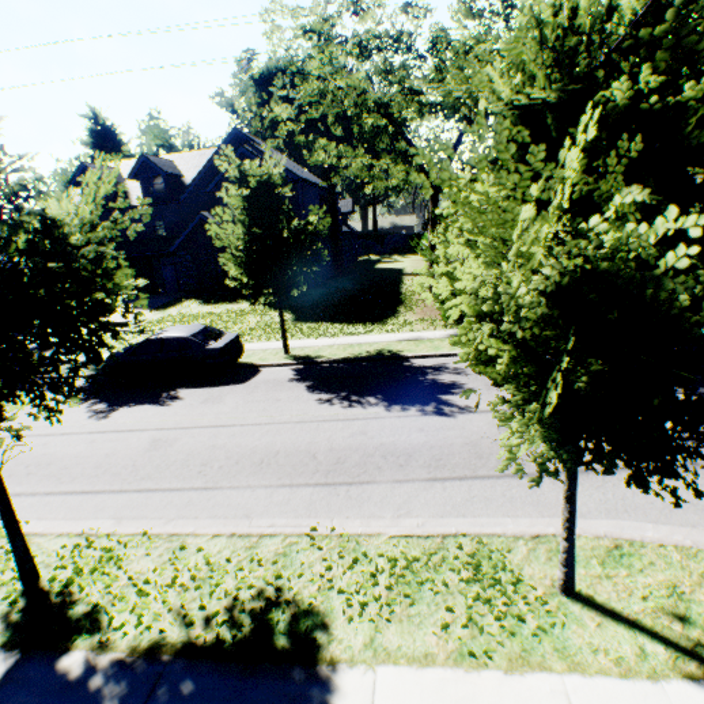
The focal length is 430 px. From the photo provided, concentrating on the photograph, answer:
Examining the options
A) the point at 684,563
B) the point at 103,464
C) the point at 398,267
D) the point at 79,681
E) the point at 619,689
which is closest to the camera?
the point at 619,689

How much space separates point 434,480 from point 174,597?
4314 millimetres

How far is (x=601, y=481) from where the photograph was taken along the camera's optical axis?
23.2 ft

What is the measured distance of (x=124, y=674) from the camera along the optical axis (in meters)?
4.66

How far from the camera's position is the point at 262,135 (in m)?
67.5

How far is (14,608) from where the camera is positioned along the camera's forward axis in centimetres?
571

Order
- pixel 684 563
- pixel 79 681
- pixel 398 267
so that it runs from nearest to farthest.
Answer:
pixel 79 681, pixel 684 563, pixel 398 267

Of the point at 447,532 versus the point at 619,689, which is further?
the point at 447,532

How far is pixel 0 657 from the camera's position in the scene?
5.03 meters

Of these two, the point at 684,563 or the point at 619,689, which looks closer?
the point at 619,689

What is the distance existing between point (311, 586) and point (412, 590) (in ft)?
4.13

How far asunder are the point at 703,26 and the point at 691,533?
589 centimetres

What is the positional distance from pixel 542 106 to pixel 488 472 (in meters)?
5.91

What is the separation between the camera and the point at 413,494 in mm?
7354

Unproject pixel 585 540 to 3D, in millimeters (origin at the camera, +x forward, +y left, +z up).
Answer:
(5777, -3083, -2486)

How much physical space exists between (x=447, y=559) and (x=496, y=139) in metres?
5.13

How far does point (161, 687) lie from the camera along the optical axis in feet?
14.7

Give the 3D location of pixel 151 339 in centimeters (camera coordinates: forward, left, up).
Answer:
(1488, 683, 45)

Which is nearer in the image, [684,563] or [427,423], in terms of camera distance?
[684,563]

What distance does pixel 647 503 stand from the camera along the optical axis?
254 inches

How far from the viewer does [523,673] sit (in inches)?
166

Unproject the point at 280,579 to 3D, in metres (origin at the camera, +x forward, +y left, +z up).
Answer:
(5.69, 0.92, -2.93)

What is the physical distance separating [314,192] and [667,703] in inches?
1244
